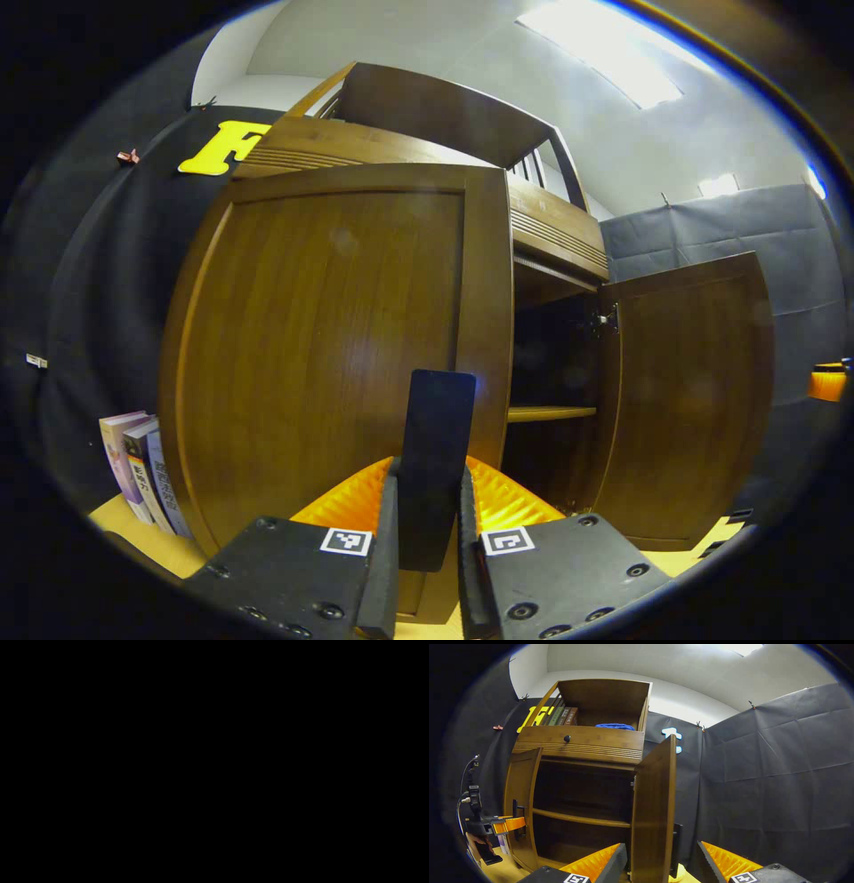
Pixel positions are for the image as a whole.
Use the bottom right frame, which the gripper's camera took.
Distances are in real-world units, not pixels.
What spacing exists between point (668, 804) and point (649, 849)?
0.14 m

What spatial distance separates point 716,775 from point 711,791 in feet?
0.50

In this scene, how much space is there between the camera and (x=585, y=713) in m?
1.00

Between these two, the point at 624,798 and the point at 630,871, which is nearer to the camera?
the point at 630,871

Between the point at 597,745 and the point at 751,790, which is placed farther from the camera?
the point at 751,790

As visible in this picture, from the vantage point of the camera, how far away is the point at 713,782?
1.08m

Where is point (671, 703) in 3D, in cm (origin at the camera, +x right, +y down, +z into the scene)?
(40.4, -99.4, 189.9)

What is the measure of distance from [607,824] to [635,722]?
843mm

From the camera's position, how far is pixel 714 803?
99.5 centimetres

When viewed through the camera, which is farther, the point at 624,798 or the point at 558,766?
the point at 624,798

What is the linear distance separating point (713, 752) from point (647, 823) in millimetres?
1145

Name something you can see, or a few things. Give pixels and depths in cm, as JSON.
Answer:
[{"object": "small black knob", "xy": [567, 738], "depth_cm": 49.5}]

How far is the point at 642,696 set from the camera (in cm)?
85.5

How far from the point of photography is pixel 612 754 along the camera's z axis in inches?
20.47

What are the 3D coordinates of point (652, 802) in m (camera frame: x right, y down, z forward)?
(0.021, 0.092, 0.294)

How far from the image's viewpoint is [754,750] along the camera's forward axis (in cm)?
77.7

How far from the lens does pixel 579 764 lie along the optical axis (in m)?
0.51

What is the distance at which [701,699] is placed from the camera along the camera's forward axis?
213.3 centimetres
